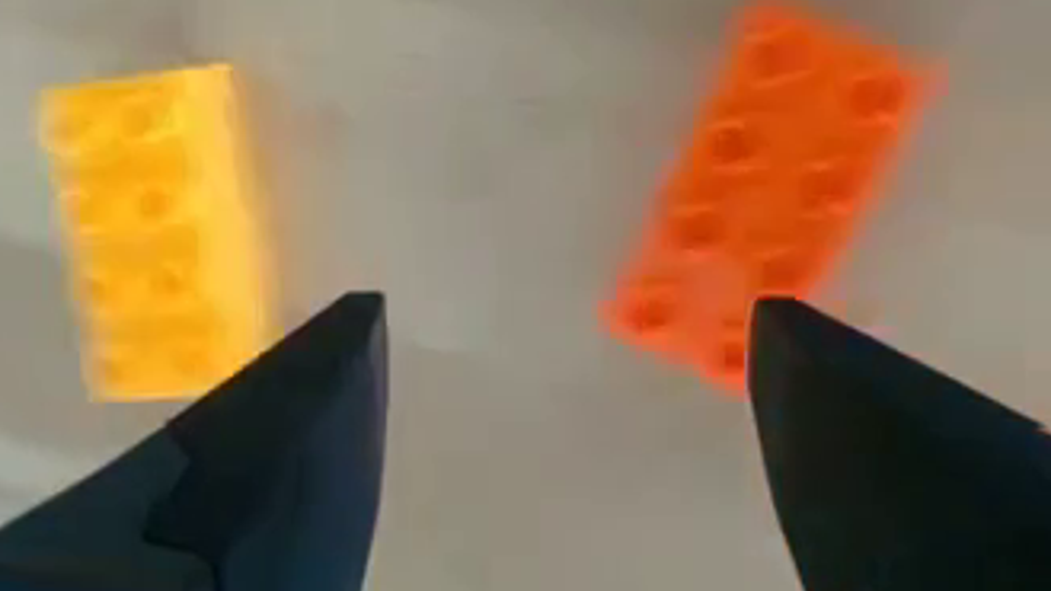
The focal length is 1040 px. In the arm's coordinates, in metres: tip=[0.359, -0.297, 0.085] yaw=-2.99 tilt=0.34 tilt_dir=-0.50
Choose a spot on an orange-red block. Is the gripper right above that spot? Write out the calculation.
Orange-red block: pixel (768, 186)
Going straight down, the gripper lands at: (656, 206)
Gap right in the picture ≈ 0.019 m
Gap up in the picture ≈ 0.004 m
Picture right, in the arm's axes = (cos(yaw), sin(yaw)) = (cos(-2.99), sin(-2.99)) = (-0.989, -0.151)
Picture up, in the arm's axes = (-sin(yaw), cos(yaw)) = (0.151, -0.989)
Move = gap right · picture right + gap up · picture up = 0.019 · (-0.989, -0.151) + 0.004 · (0.151, -0.989) = (-0.018, -0.007) m
Target = tip + move = (0.359, -0.297) + (-0.018, -0.007) = (0.341, -0.304) m
Length of the move = √((-0.018)² + (-0.007)²) = 0.019 m
Lined up (within 0.02 m)? 0.019 < 0.02, so yes
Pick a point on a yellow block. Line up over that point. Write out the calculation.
Yellow block: pixel (154, 228)
Going straight down, the gripper lands at: (656, 206)
Gap right in the picture ≈ -0.095 m
Gap up in the picture ≈ -0.009 m
Picture right, in the arm's axes = (cos(yaw), sin(yaw)) = (cos(-2.99), sin(-2.99)) = (-0.989, -0.151)
Picture up, in the arm's axes = (-sin(yaw), cos(yaw)) = (0.151, -0.989)
Move = gap right · picture right + gap up · picture up = -0.095 · (-0.989, -0.151) + (-0.009) · (0.151, -0.989) = (0.093, 0.023) m
Target = tip + move = (0.359, -0.297) + (0.093, 0.023) = (0.452, -0.274) m
Length of the move = √(0.093² + 0.023²) = 0.096 m
Lined up already (within 0.02 m)? 0.096 ≥ 0.02, so no
